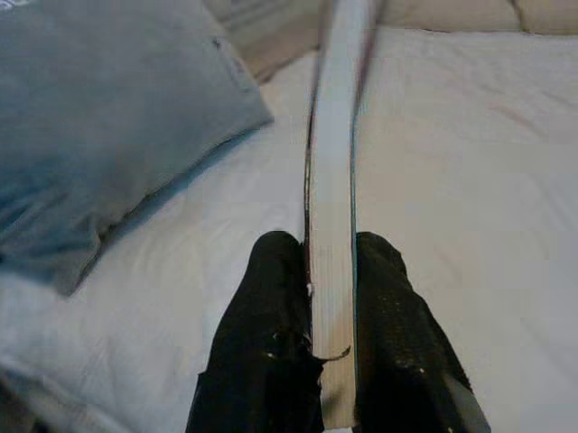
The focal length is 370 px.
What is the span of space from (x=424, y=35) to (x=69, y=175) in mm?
898

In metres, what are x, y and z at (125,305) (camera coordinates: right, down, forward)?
(-0.144, 0.083, 0.324)

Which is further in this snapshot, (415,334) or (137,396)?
(137,396)

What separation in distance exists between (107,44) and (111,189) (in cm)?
13.8

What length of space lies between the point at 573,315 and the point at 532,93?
0.468m

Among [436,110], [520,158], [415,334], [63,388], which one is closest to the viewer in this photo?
[415,334]

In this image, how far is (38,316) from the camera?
0.331 m

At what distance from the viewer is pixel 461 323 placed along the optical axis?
11.42 inches

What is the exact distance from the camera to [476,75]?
68.6 centimetres

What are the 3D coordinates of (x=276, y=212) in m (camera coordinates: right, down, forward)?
(-0.012, 0.000, 0.398)

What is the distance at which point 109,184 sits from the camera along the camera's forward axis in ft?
1.096

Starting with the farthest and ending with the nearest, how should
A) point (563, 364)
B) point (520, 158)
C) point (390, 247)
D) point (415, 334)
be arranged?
1. point (520, 158)
2. point (563, 364)
3. point (390, 247)
4. point (415, 334)

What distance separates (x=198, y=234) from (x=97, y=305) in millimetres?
111

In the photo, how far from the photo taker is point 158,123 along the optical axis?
0.372m

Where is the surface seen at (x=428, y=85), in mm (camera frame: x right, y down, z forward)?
(254, -230, 656)

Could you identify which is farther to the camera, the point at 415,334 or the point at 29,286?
the point at 29,286

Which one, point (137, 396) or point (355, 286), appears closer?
point (355, 286)

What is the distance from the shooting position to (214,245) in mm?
364

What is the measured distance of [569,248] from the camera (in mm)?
344

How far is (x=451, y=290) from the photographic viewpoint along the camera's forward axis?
31.3 cm

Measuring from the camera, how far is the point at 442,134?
0.518m

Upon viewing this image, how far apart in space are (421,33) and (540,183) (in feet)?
2.124

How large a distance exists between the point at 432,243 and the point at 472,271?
45mm
